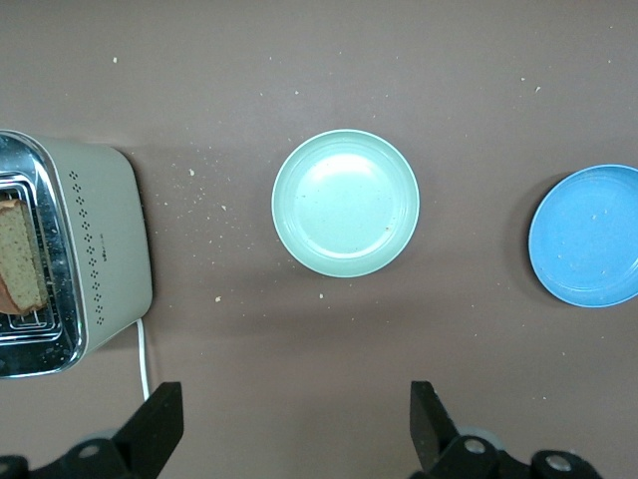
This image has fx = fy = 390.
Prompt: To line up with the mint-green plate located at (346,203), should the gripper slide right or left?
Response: Right.

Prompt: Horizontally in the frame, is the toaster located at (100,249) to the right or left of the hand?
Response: Left.

